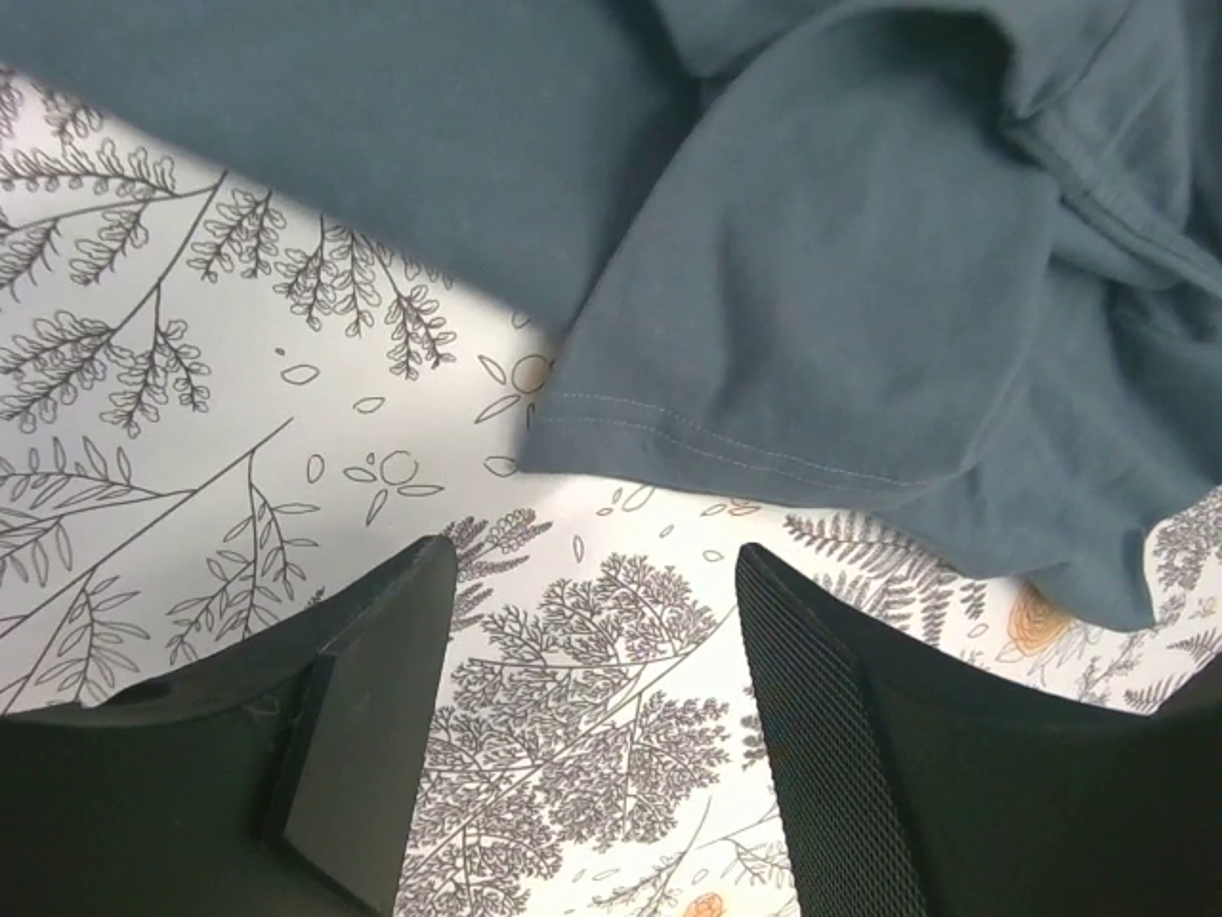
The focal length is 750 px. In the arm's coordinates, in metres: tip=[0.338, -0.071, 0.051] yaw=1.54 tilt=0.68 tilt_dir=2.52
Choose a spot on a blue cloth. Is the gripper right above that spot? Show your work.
Blue cloth: at (875, 256)
Spot straight below the gripper: (528, 494)
Error right in the image ≈ 0.082 m
Error up in the image ≈ 0.055 m
Image right, in the arm's axes = (cos(yaw), sin(yaw)) = (cos(1.54), sin(1.54)) = (0.031, 1.000)
Image up, in the arm's axes = (-sin(yaw), cos(yaw)) = (-1.000, 0.031)
Move = error right · image right + error up · image up = 0.082 · (0.031, 1.000) + 0.055 · (-1.000, 0.031) = (-0.052, 0.084) m
Goal = tip + move = (0.338, -0.071) + (-0.052, 0.084) = (0.286, 0.013) m
Distance to move = √((-0.052)² + 0.084²) = 0.099 m
Lined up (within 0.02 m)? 0.099 ≥ 0.02, so no
